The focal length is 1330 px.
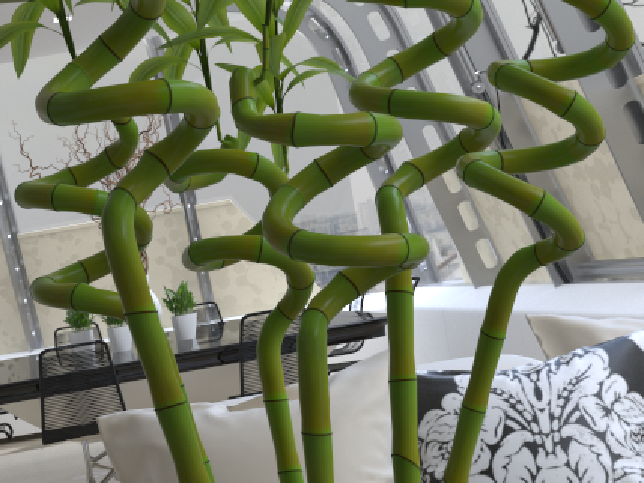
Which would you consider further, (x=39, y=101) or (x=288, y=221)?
(x=39, y=101)

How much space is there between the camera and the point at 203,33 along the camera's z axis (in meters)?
1.10

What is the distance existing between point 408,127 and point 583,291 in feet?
7.82

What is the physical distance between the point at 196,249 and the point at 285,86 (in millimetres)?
10074

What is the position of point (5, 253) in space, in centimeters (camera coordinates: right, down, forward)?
(-264, 10, 1108)

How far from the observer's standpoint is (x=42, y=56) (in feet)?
31.9

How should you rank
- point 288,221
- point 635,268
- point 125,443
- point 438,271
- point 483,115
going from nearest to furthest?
point 288,221 < point 483,115 < point 125,443 < point 635,268 < point 438,271

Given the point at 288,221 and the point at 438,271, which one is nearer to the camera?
the point at 288,221

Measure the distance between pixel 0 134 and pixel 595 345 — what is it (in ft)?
30.0

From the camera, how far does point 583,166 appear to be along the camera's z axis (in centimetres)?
742

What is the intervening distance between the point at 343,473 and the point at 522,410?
14.0 inches

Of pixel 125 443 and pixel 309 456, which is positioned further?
pixel 125 443

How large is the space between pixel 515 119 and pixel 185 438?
7126mm

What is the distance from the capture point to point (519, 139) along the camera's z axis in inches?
309

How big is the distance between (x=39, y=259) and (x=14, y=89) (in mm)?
1461

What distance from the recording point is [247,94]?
792 millimetres

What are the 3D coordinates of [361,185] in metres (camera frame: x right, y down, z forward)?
(0.33, -0.47, 11.24)

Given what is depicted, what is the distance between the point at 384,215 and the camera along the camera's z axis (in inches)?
38.8

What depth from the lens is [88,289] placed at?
0.98 meters

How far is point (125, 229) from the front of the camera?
88cm

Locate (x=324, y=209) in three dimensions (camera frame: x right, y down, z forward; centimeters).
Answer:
(2, -27, 1130)

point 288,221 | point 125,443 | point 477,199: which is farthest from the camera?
point 477,199

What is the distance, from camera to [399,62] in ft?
3.39
